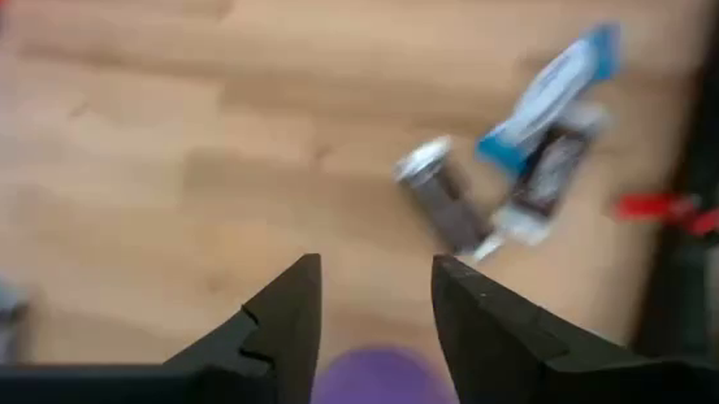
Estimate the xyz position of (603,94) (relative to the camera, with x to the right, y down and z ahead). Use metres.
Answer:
(0.140, -0.062, 0.246)

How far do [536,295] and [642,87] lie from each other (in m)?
0.135

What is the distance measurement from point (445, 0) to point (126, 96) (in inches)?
8.57

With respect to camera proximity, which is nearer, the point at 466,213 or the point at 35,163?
the point at 466,213

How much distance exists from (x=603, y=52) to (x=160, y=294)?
32.2cm

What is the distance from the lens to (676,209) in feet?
0.779

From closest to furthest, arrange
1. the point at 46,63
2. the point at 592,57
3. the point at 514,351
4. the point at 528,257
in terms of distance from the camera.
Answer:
the point at 514,351, the point at 592,57, the point at 528,257, the point at 46,63

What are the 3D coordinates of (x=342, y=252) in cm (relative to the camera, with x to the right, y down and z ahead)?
(-1.1, 3.3, 27.6)

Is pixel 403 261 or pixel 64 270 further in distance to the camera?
pixel 64 270

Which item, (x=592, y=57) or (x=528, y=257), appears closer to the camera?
(x=592, y=57)

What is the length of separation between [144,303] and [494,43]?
0.291 meters

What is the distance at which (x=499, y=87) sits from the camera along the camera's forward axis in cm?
25.3

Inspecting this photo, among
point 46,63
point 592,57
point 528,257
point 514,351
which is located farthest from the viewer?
point 46,63

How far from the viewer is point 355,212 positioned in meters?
0.272

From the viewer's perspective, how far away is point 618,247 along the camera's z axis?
253 millimetres

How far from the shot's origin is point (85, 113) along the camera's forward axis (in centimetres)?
28.9

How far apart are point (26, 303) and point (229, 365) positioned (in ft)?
1.148

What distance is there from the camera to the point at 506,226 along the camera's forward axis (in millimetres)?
259

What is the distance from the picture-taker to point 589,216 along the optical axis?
254 millimetres

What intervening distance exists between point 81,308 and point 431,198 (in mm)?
269

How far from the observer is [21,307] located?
1.006 feet

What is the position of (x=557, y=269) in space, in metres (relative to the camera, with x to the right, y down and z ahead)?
(0.120, 0.041, 0.259)

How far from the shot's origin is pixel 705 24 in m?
0.236
